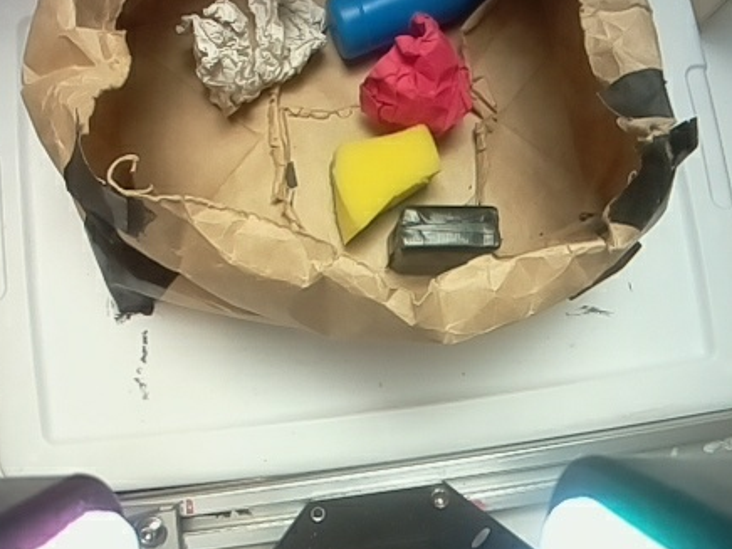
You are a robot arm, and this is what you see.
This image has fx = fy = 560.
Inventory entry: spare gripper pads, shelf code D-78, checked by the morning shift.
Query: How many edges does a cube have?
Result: Twelve edges
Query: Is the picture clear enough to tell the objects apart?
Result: Yes, the picture is a little soft, but the objects are easy to tell apart.
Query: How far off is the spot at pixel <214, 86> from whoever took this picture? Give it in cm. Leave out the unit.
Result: 27.3
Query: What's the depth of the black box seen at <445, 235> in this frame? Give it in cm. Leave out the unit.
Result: 26.3
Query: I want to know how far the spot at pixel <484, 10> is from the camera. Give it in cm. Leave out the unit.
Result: 31.1
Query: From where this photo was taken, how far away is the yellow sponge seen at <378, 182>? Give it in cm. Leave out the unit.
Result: 27.7
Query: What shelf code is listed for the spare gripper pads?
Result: D-78
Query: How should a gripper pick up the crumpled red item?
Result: Close on it gently, since it looks like crumpled paper and could be squashed easily.
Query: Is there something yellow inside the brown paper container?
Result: Yes, a yellow sponge-like piece is inside it.
